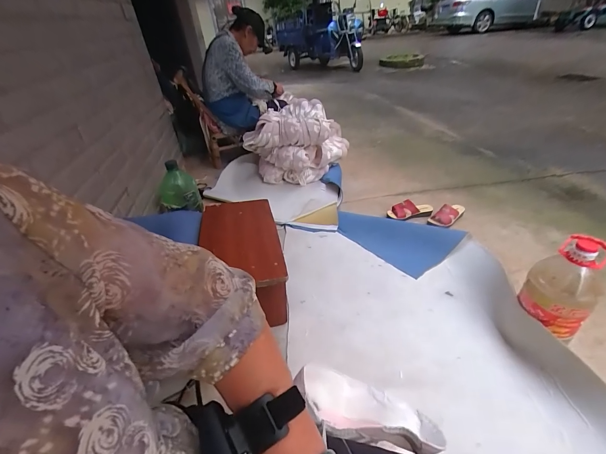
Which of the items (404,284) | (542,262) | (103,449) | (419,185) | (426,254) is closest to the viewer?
(103,449)

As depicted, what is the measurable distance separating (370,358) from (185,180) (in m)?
1.015

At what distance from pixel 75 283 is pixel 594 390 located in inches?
41.31

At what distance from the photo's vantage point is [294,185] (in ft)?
5.664

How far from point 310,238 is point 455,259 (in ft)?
1.934

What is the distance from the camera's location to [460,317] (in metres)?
0.936

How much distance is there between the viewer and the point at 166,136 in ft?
5.297

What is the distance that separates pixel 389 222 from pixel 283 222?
0.483 metres

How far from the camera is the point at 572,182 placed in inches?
66.81

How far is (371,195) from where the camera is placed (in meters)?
1.608

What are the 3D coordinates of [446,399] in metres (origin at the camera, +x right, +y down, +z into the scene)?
(0.359, 0.431, 0.754)

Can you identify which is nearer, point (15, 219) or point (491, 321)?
point (15, 219)

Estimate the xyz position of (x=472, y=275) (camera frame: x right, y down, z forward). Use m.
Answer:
(0.582, 0.169, 1.039)

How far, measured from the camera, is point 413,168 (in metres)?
1.773

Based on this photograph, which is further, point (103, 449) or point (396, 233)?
point (396, 233)

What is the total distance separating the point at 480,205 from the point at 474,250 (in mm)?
528

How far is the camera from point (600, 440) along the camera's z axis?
0.661 meters

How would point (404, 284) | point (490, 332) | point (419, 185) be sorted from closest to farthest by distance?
point (490, 332)
point (404, 284)
point (419, 185)

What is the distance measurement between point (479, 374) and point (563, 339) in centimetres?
23.4

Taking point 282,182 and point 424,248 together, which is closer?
point 424,248

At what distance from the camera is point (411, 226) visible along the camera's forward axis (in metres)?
1.306

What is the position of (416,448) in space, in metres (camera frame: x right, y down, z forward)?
(0.145, 0.282, 0.385)

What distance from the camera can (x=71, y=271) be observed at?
0.190 metres
